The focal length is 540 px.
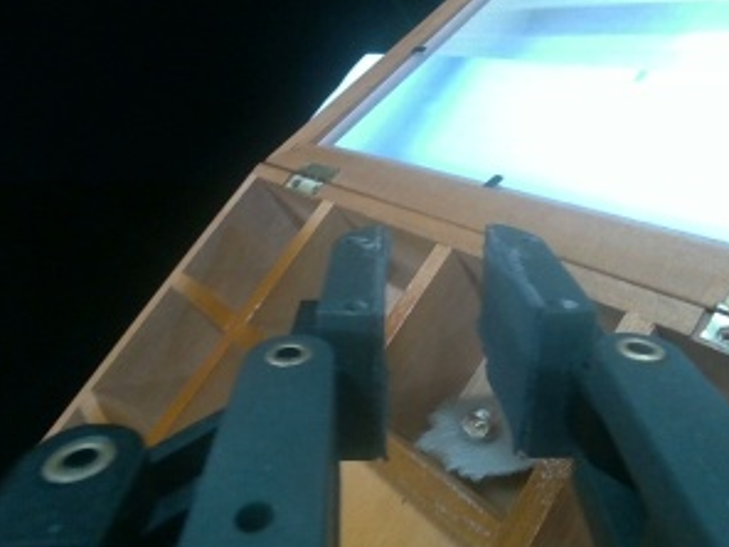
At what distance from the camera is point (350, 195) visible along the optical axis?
208 mm

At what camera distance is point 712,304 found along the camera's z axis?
0.374 feet

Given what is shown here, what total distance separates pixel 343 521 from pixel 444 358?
70 mm

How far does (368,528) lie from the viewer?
185 millimetres

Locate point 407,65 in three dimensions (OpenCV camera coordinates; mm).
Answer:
(23, -107, 274)

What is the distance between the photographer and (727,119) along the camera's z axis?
0.19m

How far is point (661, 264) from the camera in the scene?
12.6 cm

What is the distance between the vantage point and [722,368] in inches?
4.38

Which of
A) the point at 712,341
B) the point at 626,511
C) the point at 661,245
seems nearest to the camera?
the point at 626,511

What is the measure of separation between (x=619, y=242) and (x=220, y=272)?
18.0 cm

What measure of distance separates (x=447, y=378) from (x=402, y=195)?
6.6 centimetres

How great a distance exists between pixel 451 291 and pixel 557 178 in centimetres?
8.7

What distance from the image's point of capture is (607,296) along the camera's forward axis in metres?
0.13

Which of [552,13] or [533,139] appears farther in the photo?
[552,13]

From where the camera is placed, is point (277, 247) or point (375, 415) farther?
point (277, 247)

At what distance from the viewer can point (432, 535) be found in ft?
0.56

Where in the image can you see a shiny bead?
(471,429)

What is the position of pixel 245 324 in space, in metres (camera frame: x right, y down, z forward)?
(-0.044, 0.019, 0.202)
